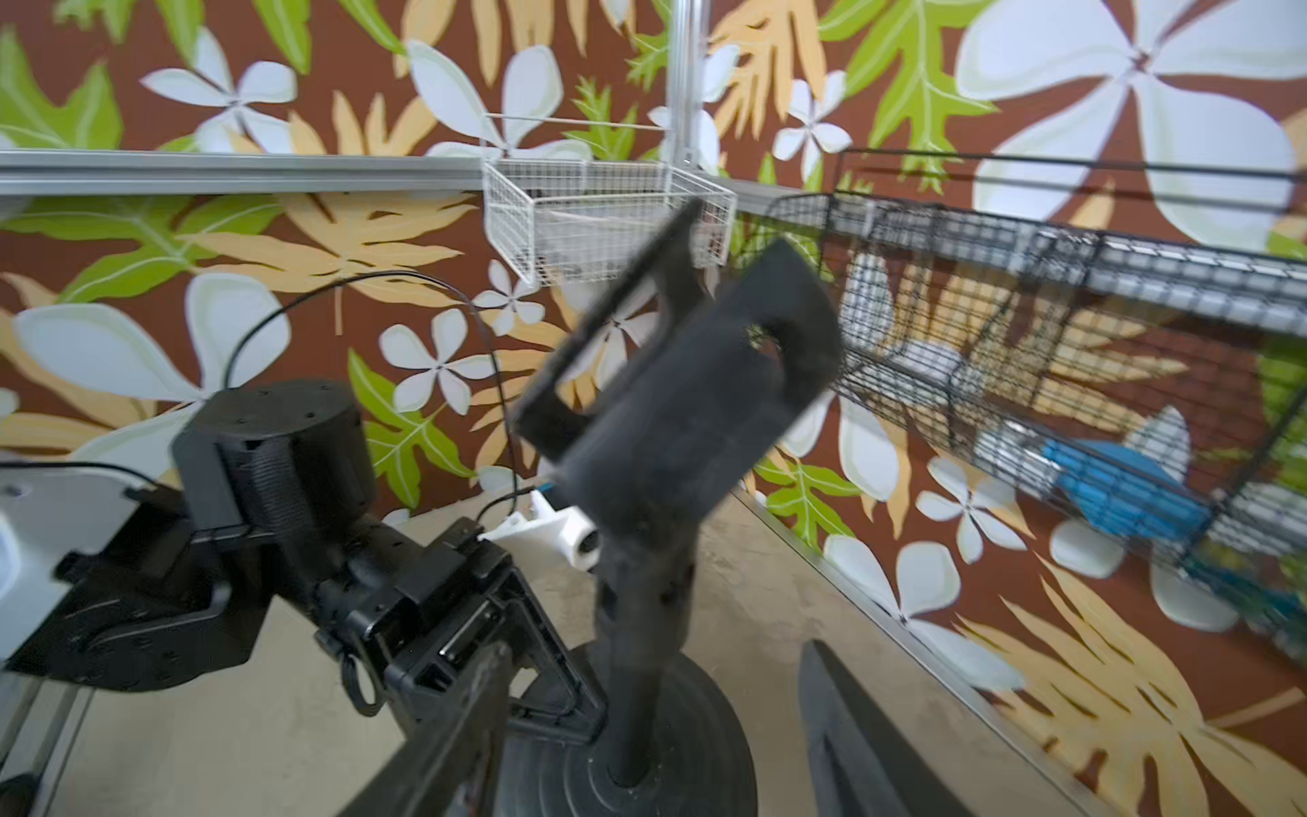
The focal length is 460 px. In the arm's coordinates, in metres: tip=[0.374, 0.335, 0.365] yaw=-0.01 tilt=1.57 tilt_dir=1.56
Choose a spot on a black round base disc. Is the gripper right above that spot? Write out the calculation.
Black round base disc: pixel (555, 781)
Spot straight below the gripper: (653, 669)
Error right in the image ~ -0.032 m
Error up in the image ~ 0.039 m (measured parallel to the ground, though from here the point appears below the landing spot)
Image right, in the arm's axes = (cos(yaw), sin(yaw)) = (cos(-0.01), sin(-0.01)) = (1.000, -0.010)
Image up, in the arm's axes = (-sin(yaw), cos(yaw)) = (0.010, 1.000)
Move = error right * image right + error up * image up = -0.032 * (1.000, -0.010) + 0.039 * (0.010, 1.000) = (-0.032, 0.039) m
Target = tip + move = (0.374, 0.335) + (-0.032, 0.039) = (0.342, 0.374) m
Distance to move = sqrt((-0.032)**2 + 0.039**2) = 0.050 m
Lined up (within 0.02 m)? 0.050 >= 0.02, so no
